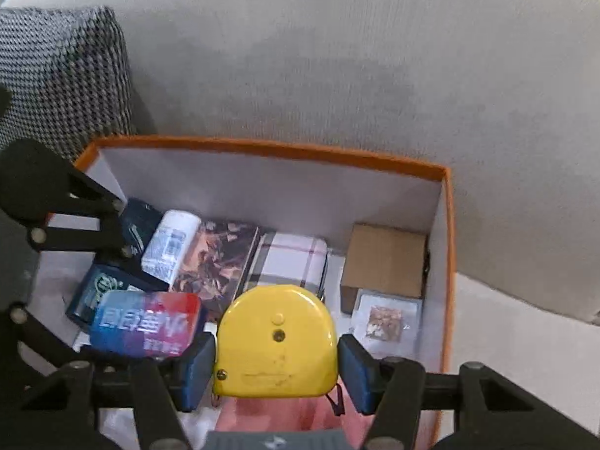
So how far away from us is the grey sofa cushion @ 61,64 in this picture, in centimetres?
~24.0 cm.
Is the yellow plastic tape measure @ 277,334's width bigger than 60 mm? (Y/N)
N.
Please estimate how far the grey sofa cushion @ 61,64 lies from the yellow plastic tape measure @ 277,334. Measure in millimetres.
~281 mm.
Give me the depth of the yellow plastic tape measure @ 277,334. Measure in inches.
~5.1 in.
